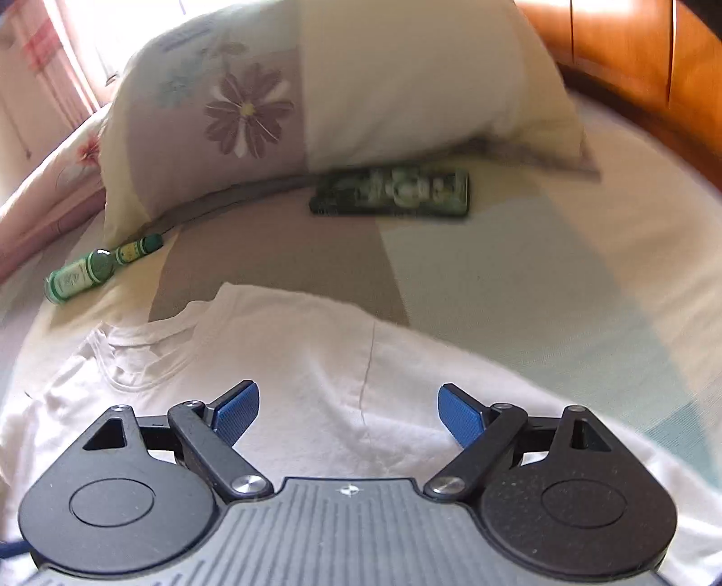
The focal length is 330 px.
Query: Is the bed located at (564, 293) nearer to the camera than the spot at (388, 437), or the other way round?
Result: The spot at (388, 437)
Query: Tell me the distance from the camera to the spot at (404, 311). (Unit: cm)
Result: 23.7 centimetres
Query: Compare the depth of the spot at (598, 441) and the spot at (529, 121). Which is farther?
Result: The spot at (529, 121)
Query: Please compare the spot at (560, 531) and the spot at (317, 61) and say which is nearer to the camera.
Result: The spot at (560, 531)
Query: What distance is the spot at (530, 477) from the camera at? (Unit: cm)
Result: 5.6 centimetres
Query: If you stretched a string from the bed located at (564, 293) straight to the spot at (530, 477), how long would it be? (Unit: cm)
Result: 20.2 centimetres
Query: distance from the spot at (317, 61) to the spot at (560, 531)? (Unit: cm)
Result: 38.6 centimetres
